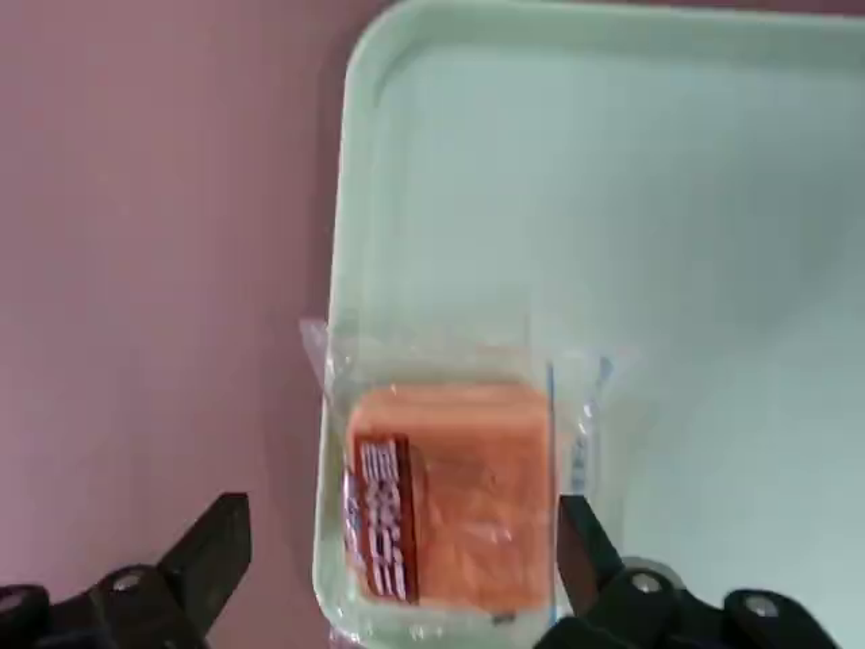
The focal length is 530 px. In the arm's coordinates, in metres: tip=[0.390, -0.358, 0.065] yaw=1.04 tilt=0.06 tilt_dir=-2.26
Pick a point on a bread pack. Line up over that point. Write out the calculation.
Bread pack: pixel (453, 494)
Where the gripper would land: (412, 483)
Offset right in the picture ≈ 0.014 m
Offset up in the picture ≈ -0.004 m
Picture right, in the arm's axes = (cos(yaw), sin(yaw)) = (cos(1.04), sin(1.04)) = (0.506, 0.862)
Picture up, in the arm's axes = (-sin(yaw), cos(yaw)) = (-0.862, 0.506)
Move = offset right · picture right + offset up · picture up = 0.014 · (0.506, 0.862) + (-0.004) · (-0.862, 0.506) = (0.011, 0.010) m
Goal = tip + move = (0.390, -0.358) + (0.011, 0.010) = (0.401, -0.348) m
Distance to move = √(0.011² + 0.010²) = 0.015 m
Lined up already (within 0.02 m)? 0.015 < 0.02, so yes
